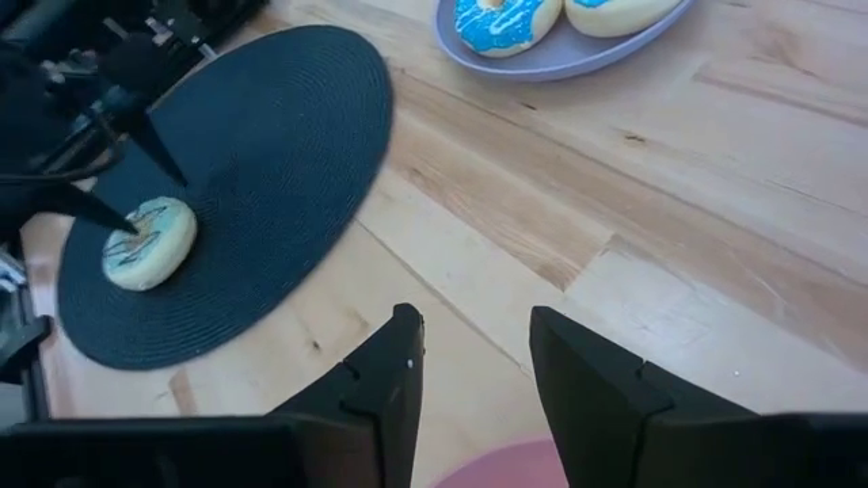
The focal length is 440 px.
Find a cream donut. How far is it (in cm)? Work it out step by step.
Pixel: (149, 243)
Edges: (114, 283), (186, 204)
Apparent span = √((186 - 114)² + (283 - 204)²) = 107 px
Actual span ≈ 8.2 cm
Distance from the camera = focal length · actual span / apparent span = 440 · 8.2 / 107 = 33.7 cm
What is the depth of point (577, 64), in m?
0.271
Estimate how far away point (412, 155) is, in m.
0.323
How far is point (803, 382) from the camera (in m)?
0.174
